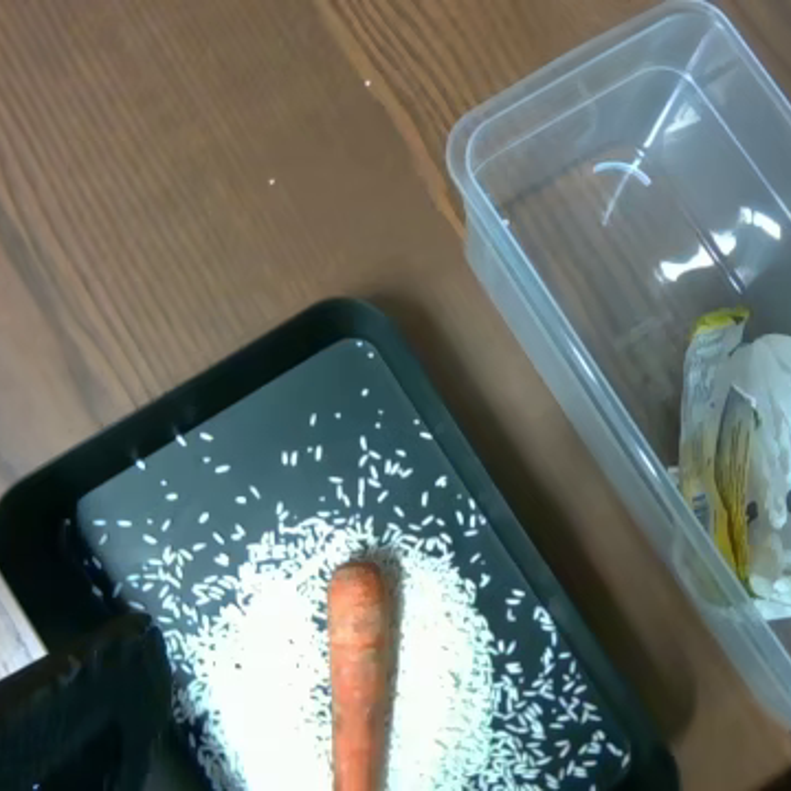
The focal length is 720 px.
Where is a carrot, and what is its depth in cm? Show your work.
Pixel: (361, 618)
Edges: (332, 676), (387, 676)
Size in pixels = 387 - 332 = 55 px
True size ≈ 2.4 cm
Distance = focal length * true size / size in pixels = 720 * 2.4 / 55 = 31.4 cm
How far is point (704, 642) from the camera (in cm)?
35.1
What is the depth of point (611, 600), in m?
0.348
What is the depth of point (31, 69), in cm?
35.0
